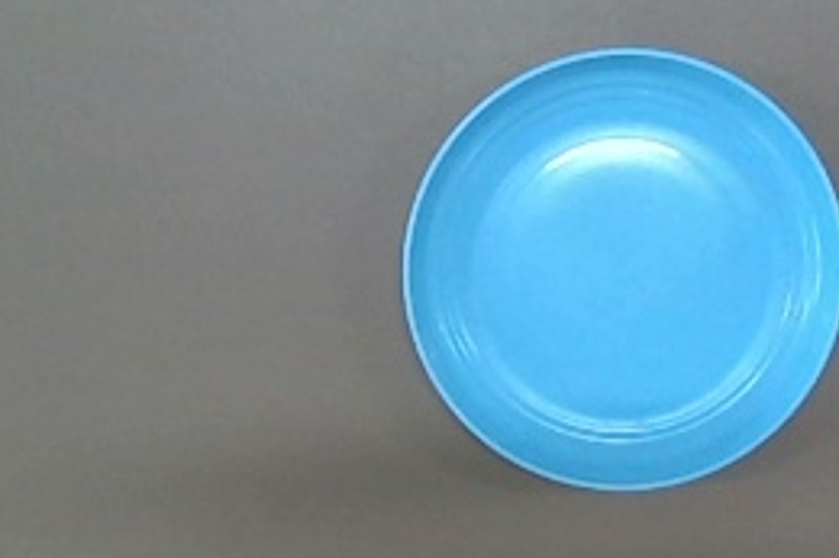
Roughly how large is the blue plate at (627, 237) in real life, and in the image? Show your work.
Real span: about 19.6 cm
Edges: (469, 427), (782, 114)
Span in pixels = sqrt((782 - 469)^2 + (427 - 114)^2) = 443 px
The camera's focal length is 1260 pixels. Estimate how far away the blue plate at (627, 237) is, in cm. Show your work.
Depth = focal length * real span / span in pixels = 1260 * 19.6 / 443 = 55.7 cm
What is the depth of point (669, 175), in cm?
56.6
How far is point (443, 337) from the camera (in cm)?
56.3
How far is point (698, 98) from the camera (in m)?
0.553
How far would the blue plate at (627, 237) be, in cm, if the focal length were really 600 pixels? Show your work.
Depth = focal length * real span / span in pixels = 600 * 19.6 / 443 = 26.5 cm
